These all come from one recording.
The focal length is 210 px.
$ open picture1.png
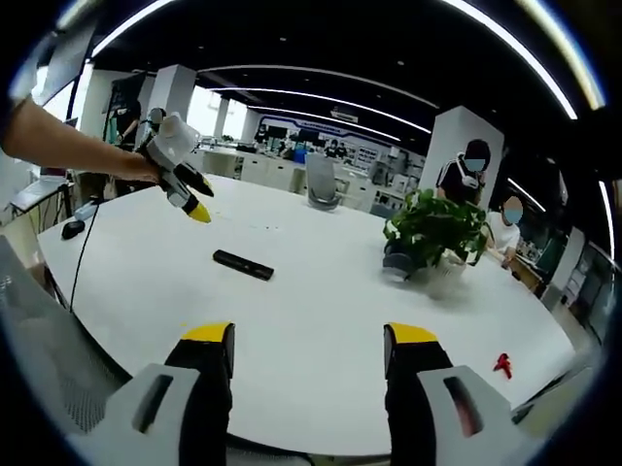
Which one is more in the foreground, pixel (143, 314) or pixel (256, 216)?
pixel (143, 314)
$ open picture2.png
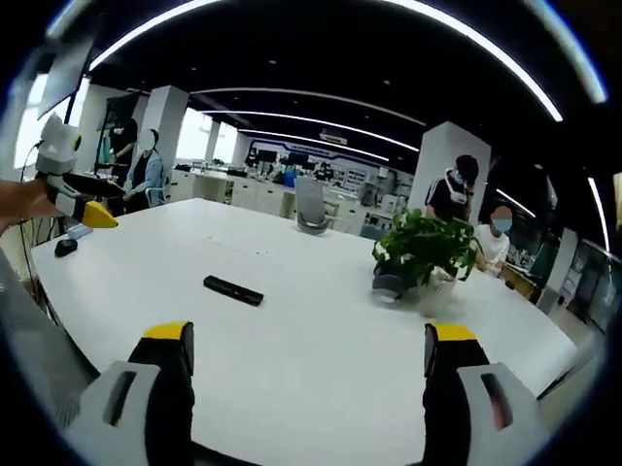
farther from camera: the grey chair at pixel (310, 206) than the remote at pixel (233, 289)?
yes
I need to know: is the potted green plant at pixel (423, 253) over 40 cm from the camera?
yes
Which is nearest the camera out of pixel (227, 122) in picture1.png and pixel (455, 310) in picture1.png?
pixel (455, 310) in picture1.png
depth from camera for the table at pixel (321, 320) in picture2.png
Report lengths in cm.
42.7
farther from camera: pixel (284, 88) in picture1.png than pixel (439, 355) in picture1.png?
yes
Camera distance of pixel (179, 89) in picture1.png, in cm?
280.4
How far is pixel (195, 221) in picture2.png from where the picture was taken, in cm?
82.6
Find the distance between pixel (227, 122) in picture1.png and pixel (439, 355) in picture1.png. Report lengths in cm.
604.0
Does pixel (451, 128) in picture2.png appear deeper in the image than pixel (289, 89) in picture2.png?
no
